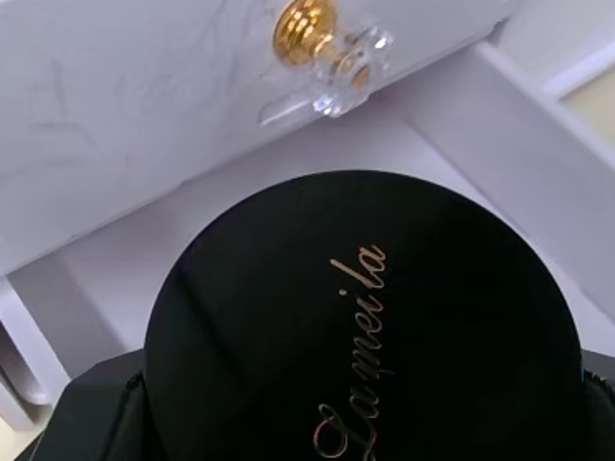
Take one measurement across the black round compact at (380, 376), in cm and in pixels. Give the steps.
Physical size ≈ 5.2 cm
Opposite edges: (147, 394), (579, 361)
Size in the image = sqrt((579 - 147)^2 + (394 - 361)^2) = 433 px
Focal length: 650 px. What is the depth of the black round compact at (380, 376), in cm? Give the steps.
Depth = focal length * physical size / size in the image = 650 * 5.2 / 433 = 7.8 cm
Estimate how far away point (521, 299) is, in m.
0.081
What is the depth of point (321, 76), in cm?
13.1
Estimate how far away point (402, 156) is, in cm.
19.7
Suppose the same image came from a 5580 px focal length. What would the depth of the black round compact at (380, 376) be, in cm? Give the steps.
Depth = focal length * physical size / size in the image = 5580 * 5.2 / 433 = 67.0 cm
